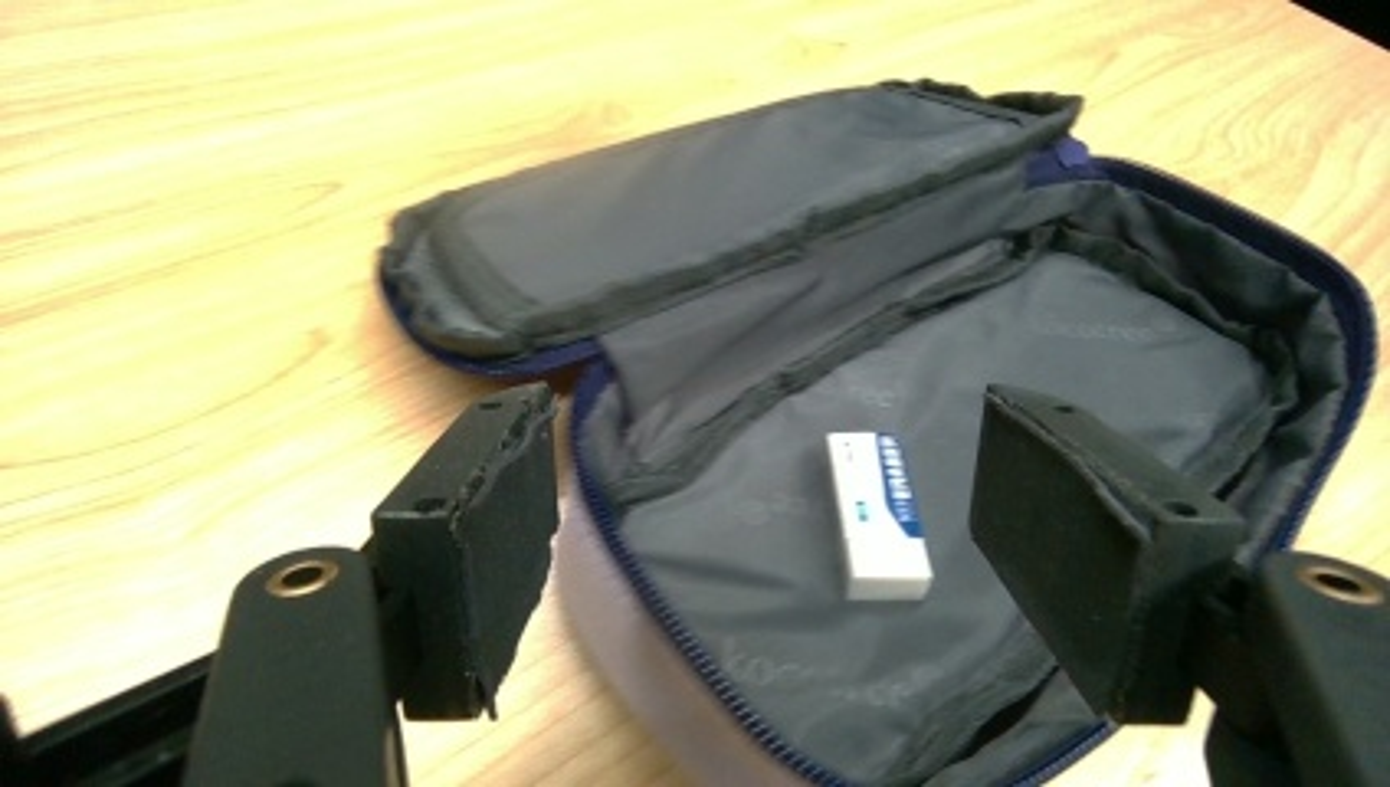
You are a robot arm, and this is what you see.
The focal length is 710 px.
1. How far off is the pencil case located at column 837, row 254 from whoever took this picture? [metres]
0.197 m
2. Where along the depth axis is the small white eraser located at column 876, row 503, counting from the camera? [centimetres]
16.9 cm
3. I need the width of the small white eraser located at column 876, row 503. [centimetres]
1.8 cm
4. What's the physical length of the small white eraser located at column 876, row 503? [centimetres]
4.1 cm
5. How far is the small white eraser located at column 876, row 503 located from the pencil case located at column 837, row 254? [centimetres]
7.0 cm
